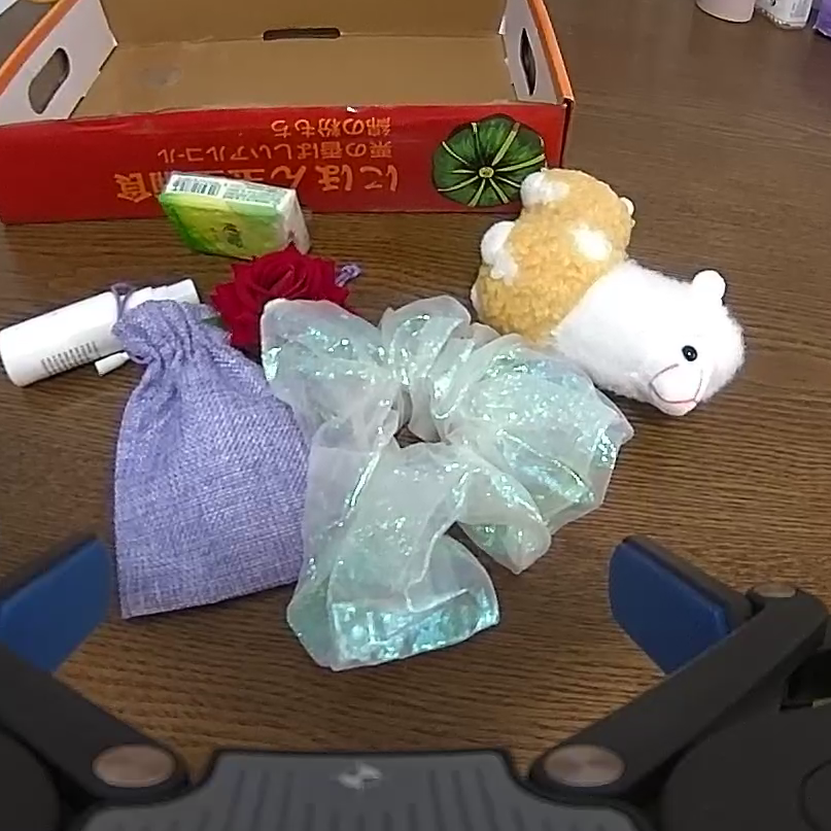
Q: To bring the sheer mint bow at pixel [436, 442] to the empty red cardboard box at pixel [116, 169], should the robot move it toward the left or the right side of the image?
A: Left
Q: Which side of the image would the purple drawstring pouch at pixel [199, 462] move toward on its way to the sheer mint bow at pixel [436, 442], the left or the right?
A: Right
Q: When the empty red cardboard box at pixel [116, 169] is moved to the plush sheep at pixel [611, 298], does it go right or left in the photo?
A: Right
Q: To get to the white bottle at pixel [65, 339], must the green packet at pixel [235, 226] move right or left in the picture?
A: Left
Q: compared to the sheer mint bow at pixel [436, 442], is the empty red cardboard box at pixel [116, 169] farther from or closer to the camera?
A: Farther
